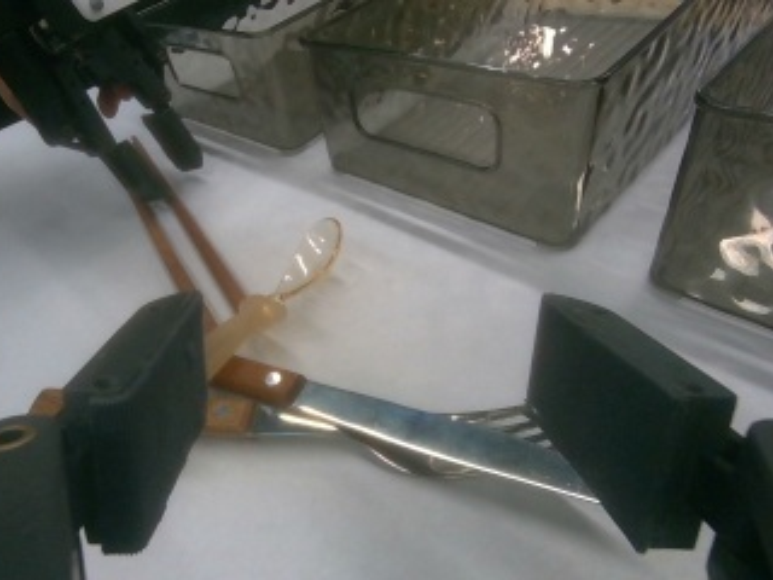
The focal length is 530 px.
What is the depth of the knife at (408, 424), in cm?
16.8
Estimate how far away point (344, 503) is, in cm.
17.0
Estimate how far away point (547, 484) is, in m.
0.154
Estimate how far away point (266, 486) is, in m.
0.179
